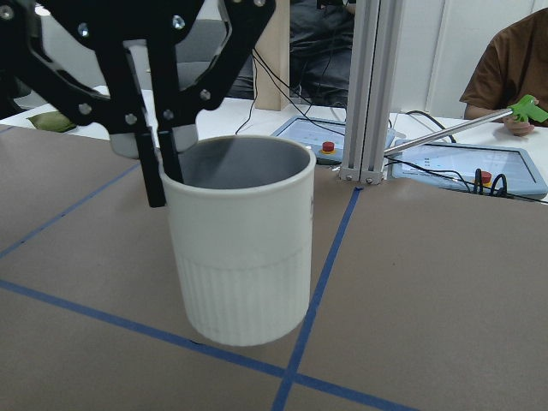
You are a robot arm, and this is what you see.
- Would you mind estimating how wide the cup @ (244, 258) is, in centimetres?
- 7.9 centimetres
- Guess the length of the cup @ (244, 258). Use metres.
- 0.130 metres
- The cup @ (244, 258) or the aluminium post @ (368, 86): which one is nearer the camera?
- the cup
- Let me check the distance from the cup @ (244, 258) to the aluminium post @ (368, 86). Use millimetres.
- 439 millimetres
